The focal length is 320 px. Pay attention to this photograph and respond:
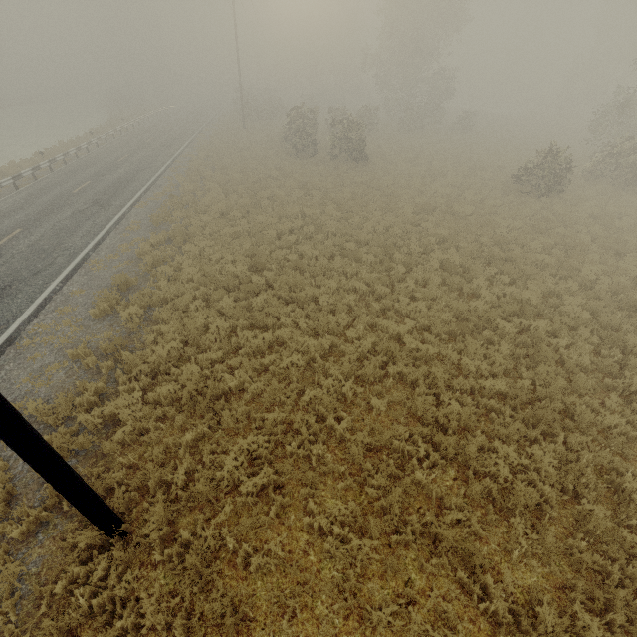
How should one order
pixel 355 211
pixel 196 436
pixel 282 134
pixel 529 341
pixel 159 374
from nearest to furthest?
pixel 196 436 < pixel 159 374 < pixel 529 341 < pixel 355 211 < pixel 282 134

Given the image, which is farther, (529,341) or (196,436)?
(529,341)

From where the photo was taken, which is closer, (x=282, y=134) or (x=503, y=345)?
(x=503, y=345)

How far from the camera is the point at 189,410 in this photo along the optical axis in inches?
301

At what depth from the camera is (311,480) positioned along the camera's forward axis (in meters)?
6.24

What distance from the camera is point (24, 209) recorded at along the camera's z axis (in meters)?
16.4

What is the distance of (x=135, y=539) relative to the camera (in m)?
5.54

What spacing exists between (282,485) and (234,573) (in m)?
1.55

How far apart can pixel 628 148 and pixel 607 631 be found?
25.7 meters

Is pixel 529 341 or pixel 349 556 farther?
pixel 529 341

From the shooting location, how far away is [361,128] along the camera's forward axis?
2384cm

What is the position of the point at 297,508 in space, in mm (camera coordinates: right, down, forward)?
(-403, 3574, 6004)

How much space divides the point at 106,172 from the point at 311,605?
26394mm

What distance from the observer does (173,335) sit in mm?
9164

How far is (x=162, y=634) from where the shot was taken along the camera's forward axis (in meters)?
4.66

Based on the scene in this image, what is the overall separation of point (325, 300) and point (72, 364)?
7425mm

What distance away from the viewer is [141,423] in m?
7.06

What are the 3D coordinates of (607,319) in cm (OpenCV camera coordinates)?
(874, 5, 962)

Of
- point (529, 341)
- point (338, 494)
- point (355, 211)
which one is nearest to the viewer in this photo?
point (338, 494)

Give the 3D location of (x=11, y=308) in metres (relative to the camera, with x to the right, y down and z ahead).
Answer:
(-9.70, -0.33, 10.06)
